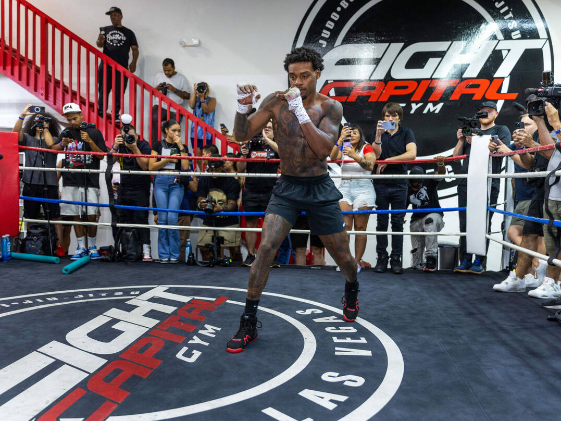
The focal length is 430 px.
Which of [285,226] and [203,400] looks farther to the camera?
[285,226]

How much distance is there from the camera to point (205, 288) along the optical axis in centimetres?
281

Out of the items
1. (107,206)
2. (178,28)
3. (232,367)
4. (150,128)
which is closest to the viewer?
(232,367)

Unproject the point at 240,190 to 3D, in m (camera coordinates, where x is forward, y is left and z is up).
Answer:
(4.30, 0.40, 0.20)

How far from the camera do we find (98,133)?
4.14 m

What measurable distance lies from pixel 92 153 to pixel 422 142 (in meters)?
4.00

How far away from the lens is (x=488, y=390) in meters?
1.48

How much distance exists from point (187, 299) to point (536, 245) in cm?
236

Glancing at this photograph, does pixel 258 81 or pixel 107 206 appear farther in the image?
pixel 258 81

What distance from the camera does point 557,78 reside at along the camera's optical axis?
5416 mm

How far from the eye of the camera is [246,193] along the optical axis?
382cm

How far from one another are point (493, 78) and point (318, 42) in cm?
230

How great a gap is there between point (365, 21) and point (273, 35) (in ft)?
4.07

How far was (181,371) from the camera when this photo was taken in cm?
158

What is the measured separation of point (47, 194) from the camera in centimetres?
401

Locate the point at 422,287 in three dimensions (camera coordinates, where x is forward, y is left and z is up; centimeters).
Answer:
(299, -98, -54)

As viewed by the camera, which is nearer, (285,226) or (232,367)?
(232,367)

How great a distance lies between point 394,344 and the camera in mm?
1902

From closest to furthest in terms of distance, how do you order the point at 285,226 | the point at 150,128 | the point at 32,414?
the point at 32,414 → the point at 285,226 → the point at 150,128

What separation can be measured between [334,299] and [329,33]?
4.26 m

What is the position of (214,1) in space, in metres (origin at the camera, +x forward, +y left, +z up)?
(6.00, 0.92, 2.93)

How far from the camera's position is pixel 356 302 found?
2241 millimetres

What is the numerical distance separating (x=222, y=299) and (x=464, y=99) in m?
4.52
